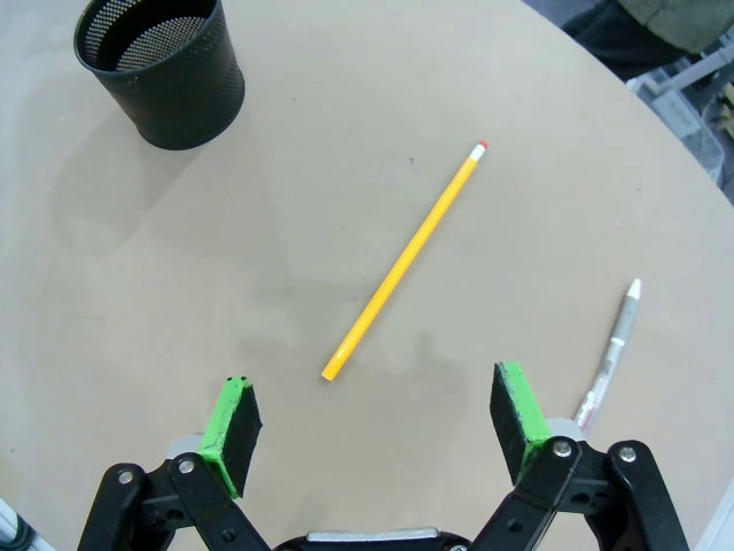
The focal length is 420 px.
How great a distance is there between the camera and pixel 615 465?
7.8cm

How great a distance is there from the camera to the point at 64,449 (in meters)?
0.211

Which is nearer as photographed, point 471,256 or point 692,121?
point 471,256

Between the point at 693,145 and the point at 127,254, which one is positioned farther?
the point at 693,145

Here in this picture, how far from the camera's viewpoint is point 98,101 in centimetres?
23.3

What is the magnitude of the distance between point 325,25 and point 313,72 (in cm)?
4.5

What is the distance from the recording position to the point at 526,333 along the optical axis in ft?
0.856

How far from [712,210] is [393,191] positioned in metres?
0.325

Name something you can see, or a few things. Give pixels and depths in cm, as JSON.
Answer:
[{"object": "yellow pencil", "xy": [404, 262], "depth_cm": 24.8}, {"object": "grey pen", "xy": [616, 339], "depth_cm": 26.5}]

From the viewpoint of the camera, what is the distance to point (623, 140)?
0.948ft

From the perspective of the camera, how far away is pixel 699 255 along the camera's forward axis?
0.293 metres

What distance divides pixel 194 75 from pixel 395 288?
0.545ft

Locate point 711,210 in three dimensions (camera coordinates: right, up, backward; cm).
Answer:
(33.5, 7.3, -30.1)

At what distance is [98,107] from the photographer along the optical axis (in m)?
0.233

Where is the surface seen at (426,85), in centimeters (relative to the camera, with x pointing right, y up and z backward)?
(4.1, 14.0, -26.7)

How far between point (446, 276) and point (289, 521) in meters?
0.185

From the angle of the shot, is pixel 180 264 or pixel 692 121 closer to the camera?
pixel 180 264

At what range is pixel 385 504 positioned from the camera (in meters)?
0.239
